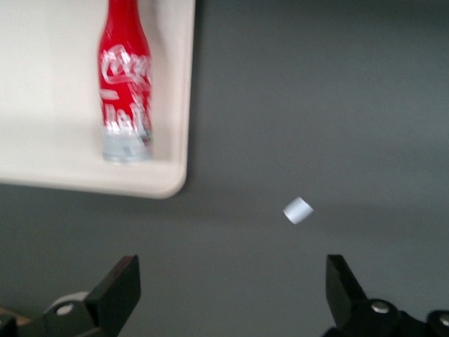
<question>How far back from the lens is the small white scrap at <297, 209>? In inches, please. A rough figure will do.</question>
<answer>around 15 inches</answer>
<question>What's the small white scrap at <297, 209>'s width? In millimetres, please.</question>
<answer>around 30 millimetres</answer>
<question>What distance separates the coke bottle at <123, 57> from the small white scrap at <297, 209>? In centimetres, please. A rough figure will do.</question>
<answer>around 26 centimetres</answer>
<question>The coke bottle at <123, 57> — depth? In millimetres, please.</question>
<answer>around 306 millimetres</answer>
